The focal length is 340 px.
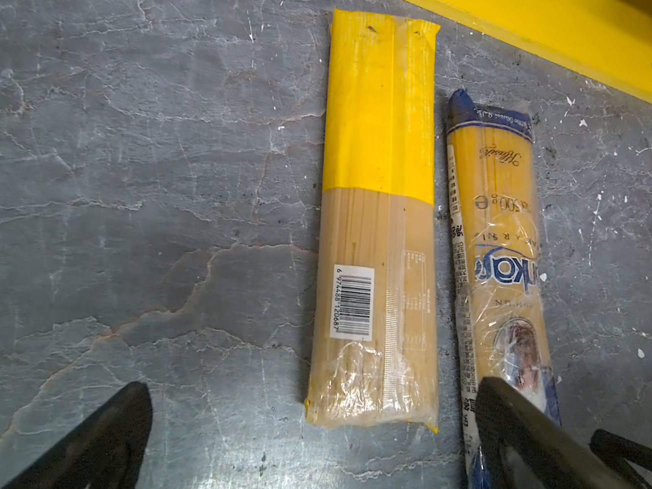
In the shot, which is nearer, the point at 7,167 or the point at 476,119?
the point at 7,167

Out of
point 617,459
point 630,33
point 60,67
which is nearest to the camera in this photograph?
point 60,67

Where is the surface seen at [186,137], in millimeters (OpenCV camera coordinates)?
(-89, -65, 206)

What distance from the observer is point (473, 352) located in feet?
0.749

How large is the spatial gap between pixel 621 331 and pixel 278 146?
0.322 metres

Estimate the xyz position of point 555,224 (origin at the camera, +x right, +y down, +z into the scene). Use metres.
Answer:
(0.200, -0.018, 0.298)

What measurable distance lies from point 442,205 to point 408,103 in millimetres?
78

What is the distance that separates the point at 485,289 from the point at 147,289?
0.692ft

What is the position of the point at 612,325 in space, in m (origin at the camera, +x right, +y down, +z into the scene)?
(0.242, 0.063, 0.299)

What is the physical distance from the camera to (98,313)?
17.8 cm

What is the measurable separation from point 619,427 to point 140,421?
347 mm

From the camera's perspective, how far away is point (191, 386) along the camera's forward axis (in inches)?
7.39

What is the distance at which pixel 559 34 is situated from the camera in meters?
0.332

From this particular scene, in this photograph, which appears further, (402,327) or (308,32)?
(308,32)

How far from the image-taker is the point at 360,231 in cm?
20.6

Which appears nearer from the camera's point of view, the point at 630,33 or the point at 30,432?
the point at 30,432

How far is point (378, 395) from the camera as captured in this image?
0.194m

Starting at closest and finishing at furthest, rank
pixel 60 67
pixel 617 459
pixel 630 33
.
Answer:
pixel 60 67 < pixel 617 459 < pixel 630 33

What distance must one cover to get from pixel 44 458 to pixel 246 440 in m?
0.140

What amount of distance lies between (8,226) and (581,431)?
15.51 inches

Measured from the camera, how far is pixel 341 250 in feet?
0.664

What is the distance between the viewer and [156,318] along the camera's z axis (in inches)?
7.34

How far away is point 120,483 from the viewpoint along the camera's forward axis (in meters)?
0.086
